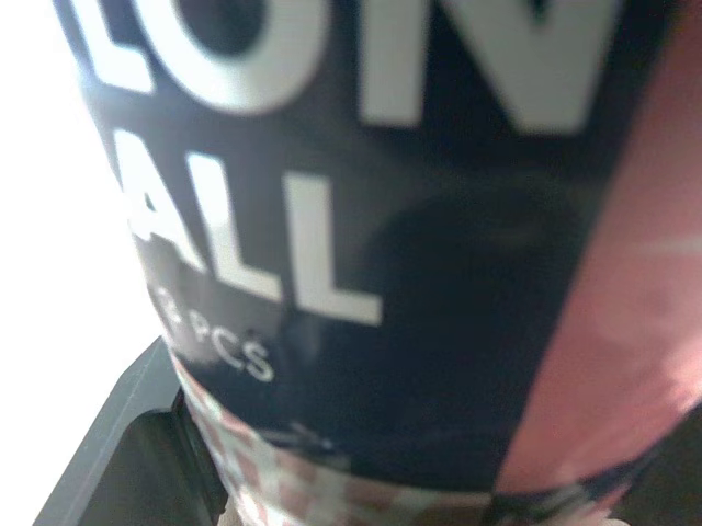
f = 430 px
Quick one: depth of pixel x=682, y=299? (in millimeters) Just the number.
50
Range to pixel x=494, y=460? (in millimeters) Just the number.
64
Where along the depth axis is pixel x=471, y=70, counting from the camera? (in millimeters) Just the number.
41
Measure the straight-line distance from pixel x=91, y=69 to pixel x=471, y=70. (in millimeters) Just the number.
45
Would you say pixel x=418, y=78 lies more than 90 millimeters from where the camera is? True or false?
false
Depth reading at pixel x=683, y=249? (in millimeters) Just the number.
47
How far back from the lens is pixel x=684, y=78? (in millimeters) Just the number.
38
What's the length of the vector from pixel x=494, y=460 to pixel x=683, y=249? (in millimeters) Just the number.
39
